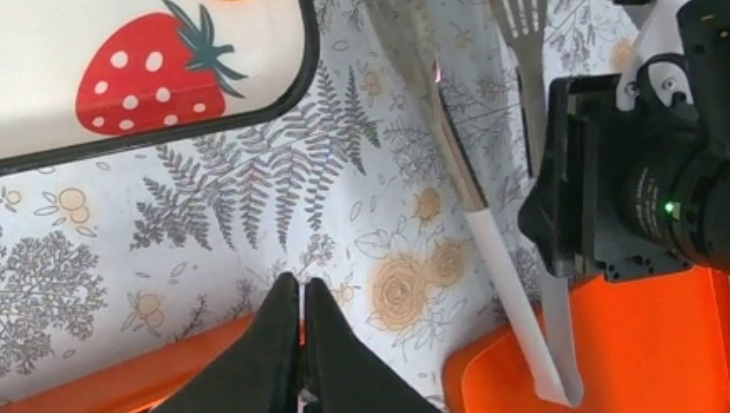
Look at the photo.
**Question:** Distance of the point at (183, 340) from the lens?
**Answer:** 33.9 centimeters

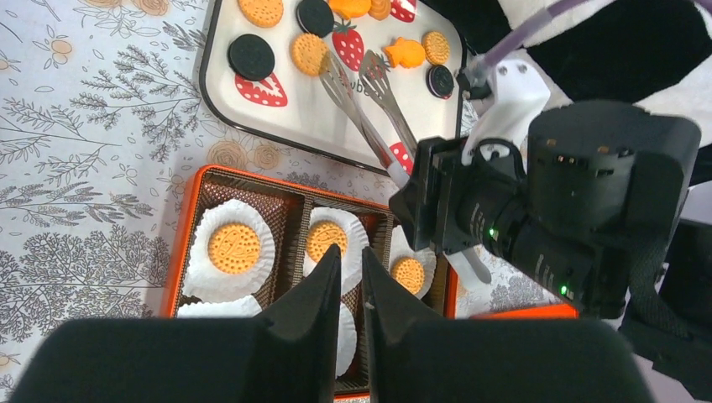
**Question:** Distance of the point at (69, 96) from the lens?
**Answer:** 29.5 centimeters

